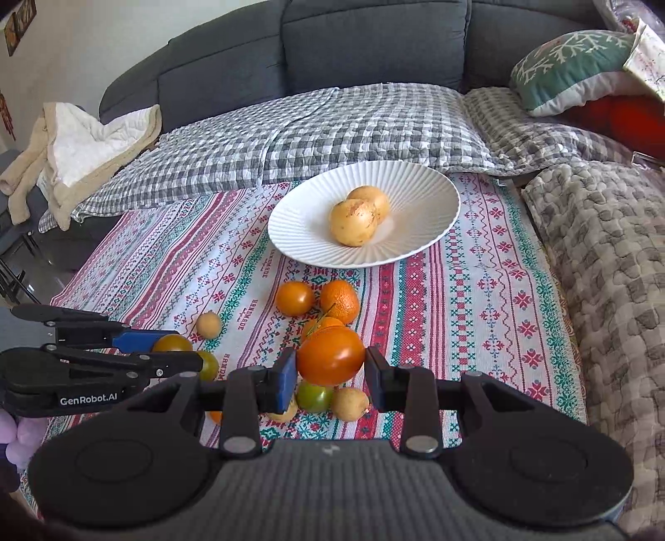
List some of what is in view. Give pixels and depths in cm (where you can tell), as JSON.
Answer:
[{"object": "bright orange tomato", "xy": [331, 361], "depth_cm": 13.3}, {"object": "grey checked quilt", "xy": [290, 137], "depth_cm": 49.6}, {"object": "beige towel", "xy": [78, 146]}, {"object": "grey sofa", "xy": [332, 46], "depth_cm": 72.6}, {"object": "green cushion", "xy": [577, 71]}, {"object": "pebble-patterned blanket", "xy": [615, 266]}]

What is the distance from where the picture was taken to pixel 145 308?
0.35 m

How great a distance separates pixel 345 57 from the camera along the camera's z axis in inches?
28.76

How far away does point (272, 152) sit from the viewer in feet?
1.60

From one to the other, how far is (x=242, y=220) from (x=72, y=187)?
36.13 inches

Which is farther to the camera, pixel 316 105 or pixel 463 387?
pixel 316 105

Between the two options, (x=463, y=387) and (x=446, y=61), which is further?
(x=446, y=61)

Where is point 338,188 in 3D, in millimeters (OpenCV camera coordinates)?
(12, -124, 396)

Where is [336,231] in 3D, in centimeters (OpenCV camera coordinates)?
(0.7, -5.3, 31.7)

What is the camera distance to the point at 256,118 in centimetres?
68.9

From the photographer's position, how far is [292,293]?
0.28 meters

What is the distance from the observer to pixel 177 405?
68 millimetres

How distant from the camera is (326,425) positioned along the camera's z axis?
207 millimetres

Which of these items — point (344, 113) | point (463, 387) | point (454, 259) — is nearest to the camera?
point (463, 387)

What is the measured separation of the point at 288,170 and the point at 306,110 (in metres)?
0.28

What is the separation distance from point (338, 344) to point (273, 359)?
14.0 cm

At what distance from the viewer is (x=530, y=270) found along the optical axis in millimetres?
251

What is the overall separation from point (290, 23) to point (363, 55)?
312 mm
